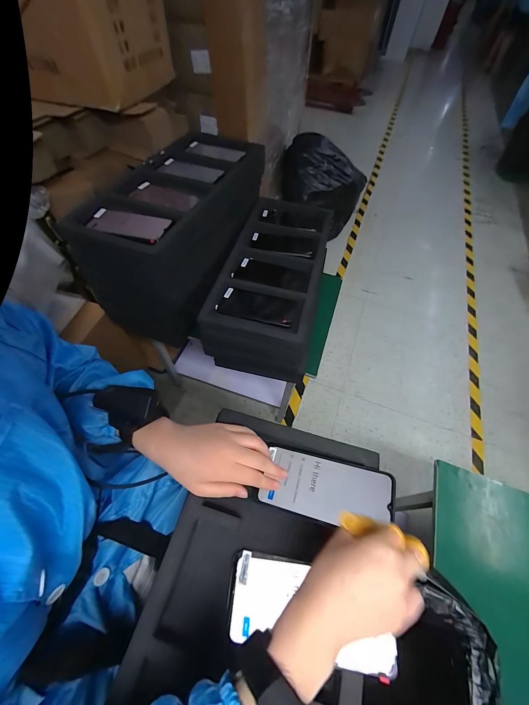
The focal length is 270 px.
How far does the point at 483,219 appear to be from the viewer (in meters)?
1.94

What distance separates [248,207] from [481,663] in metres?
0.97

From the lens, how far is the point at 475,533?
53.9 centimetres

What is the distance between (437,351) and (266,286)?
3.887 ft

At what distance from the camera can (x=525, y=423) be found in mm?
1206

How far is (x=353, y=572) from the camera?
220 mm

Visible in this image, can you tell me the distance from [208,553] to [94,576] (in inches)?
7.31

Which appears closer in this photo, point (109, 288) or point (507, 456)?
point (109, 288)

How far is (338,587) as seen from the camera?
217 mm

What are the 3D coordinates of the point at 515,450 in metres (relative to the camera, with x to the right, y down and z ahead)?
(1.043, 0.406, 1.139)

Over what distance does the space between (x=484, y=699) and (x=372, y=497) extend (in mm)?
322

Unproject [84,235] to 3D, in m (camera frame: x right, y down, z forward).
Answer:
(-0.332, -0.215, 0.505)

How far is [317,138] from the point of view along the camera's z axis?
1643mm

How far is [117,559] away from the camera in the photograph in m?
0.39

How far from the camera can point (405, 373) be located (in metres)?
1.31

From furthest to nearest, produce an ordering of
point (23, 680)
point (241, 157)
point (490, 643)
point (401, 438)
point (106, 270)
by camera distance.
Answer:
point (401, 438), point (241, 157), point (106, 270), point (490, 643), point (23, 680)

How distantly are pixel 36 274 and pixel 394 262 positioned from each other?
1.72 m

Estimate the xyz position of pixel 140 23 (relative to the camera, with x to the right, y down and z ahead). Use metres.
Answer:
(-0.363, -0.967, 0.805)

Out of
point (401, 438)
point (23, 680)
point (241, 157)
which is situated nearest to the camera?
point (23, 680)

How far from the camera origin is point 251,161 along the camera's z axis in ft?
2.40

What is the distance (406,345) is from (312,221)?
0.95 m

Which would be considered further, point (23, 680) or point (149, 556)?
point (149, 556)
